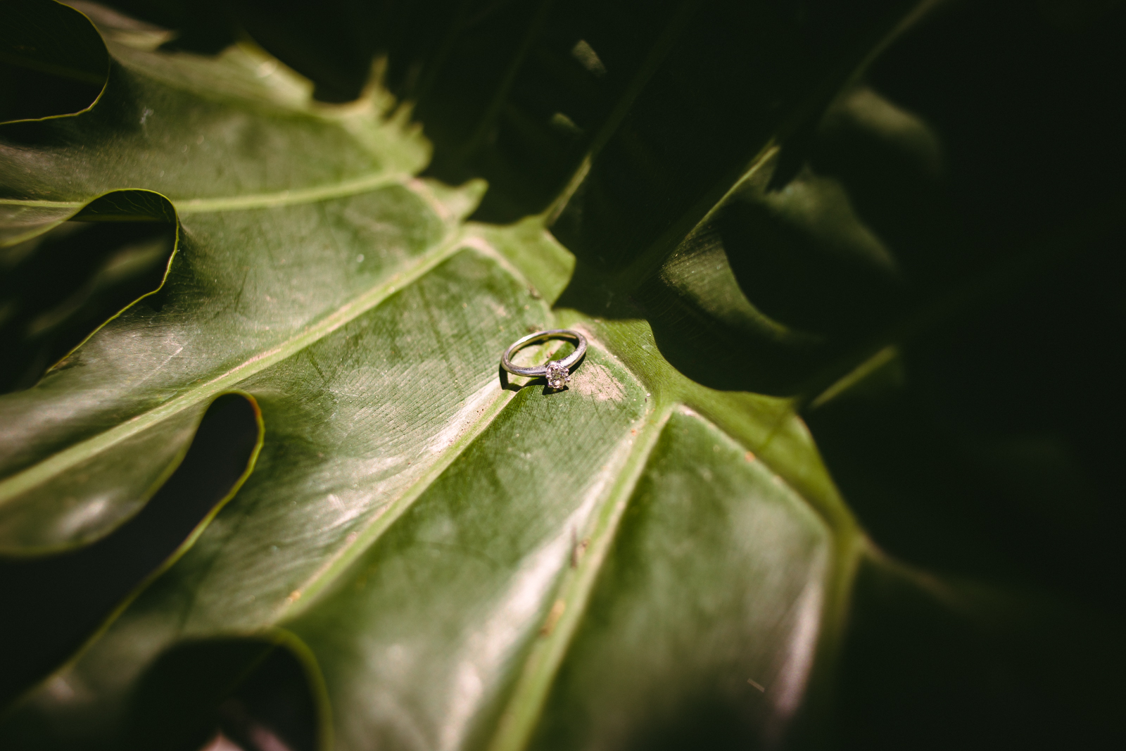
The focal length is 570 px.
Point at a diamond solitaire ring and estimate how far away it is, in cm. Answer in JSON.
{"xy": [552, 367], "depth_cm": 13.2}
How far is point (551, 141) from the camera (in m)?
0.161
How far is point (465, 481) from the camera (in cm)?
12.3
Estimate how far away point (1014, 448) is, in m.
0.099
